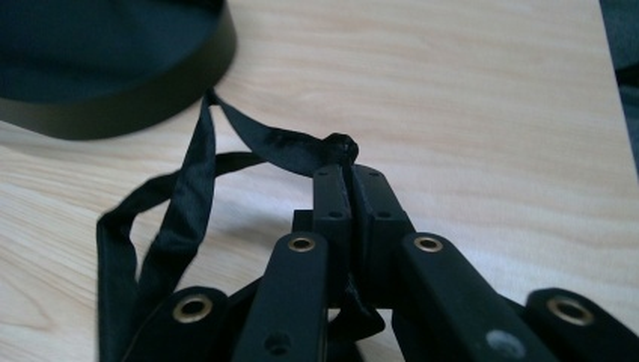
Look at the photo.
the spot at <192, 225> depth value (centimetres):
14.4
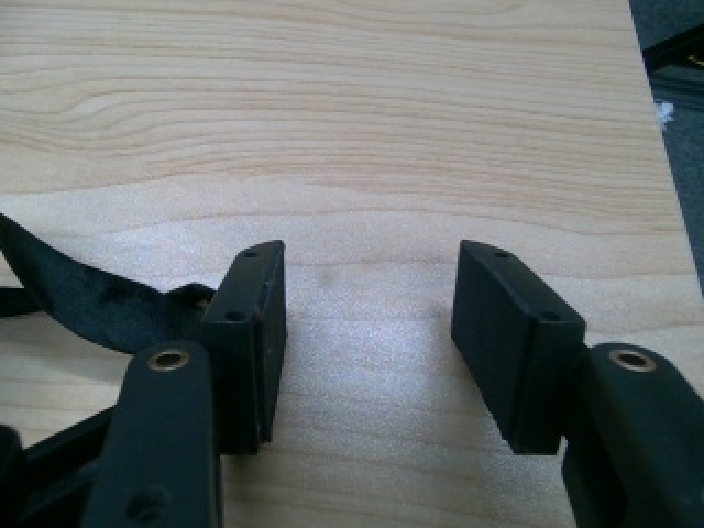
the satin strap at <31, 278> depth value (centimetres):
9.6
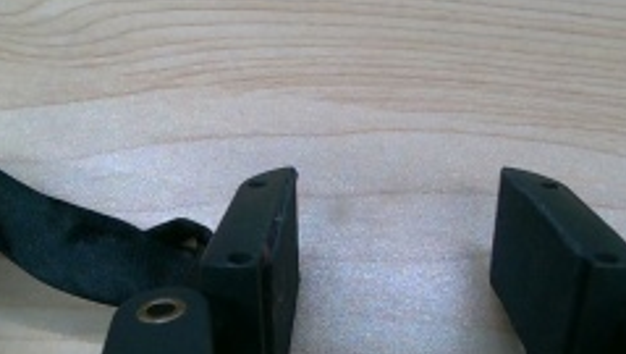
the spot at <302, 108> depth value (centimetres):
13.3
